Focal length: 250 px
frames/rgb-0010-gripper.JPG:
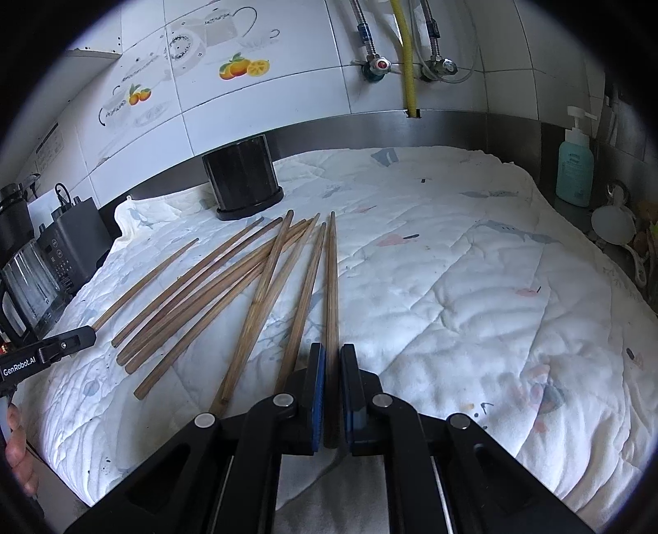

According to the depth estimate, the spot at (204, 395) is 12 cm from the camera.
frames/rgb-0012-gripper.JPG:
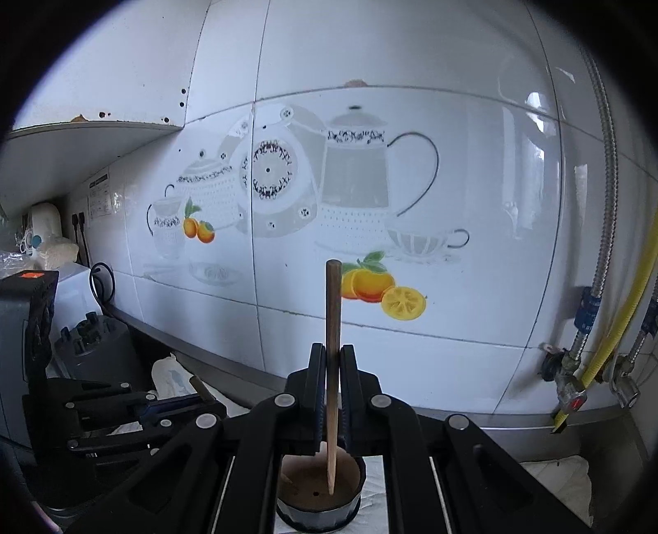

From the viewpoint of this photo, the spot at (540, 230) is 18 cm away.
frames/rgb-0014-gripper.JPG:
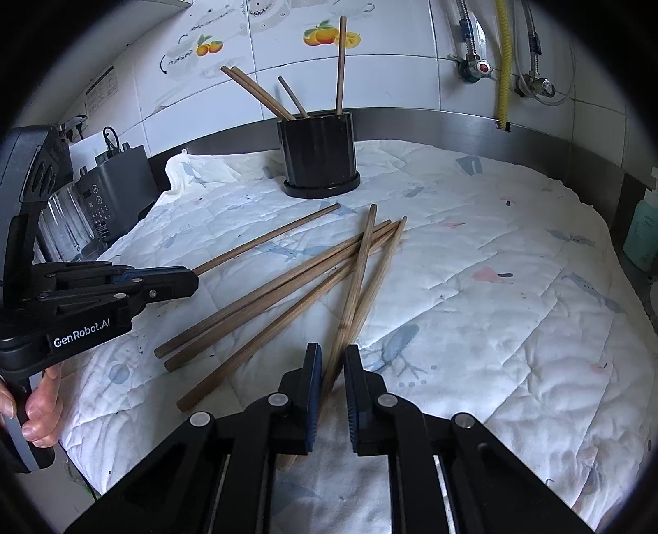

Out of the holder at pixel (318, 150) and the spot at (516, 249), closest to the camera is the spot at (516, 249).
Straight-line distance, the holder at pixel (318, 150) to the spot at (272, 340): 25 cm.
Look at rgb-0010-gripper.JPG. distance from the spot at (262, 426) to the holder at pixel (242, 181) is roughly 34 cm
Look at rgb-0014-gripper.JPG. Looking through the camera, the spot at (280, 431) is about 7 cm away.
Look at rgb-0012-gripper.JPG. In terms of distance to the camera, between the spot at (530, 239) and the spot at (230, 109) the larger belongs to the spot at (230, 109).
